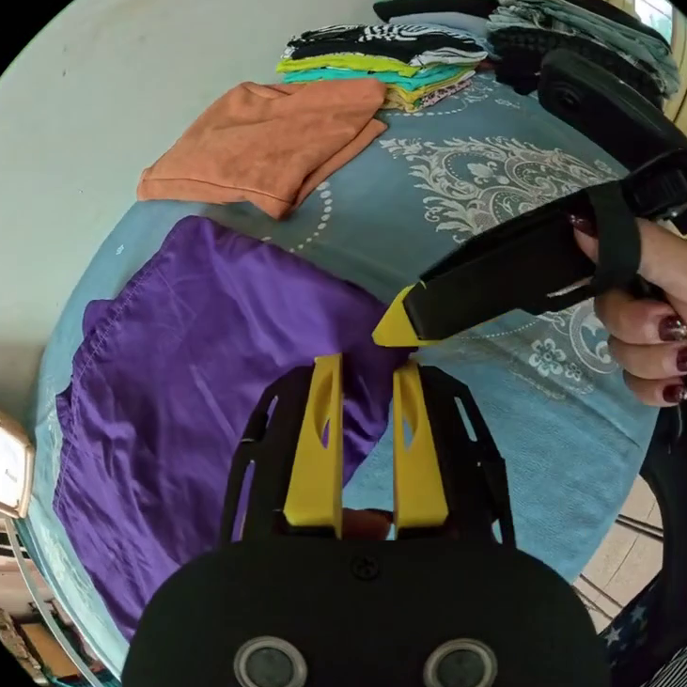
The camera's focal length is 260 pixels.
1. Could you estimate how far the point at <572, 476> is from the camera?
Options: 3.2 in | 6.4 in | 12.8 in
6.4 in
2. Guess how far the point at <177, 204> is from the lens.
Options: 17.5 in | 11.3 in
17.5 in
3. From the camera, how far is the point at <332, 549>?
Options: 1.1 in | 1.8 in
1.8 in
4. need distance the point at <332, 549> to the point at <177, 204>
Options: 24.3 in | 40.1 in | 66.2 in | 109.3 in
24.3 in
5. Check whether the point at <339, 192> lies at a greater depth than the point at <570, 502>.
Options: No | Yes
Yes
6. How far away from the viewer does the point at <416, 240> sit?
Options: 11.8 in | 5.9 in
11.8 in
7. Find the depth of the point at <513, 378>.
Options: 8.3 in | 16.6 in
8.3 in
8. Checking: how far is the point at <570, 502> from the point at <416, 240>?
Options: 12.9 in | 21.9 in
12.9 in
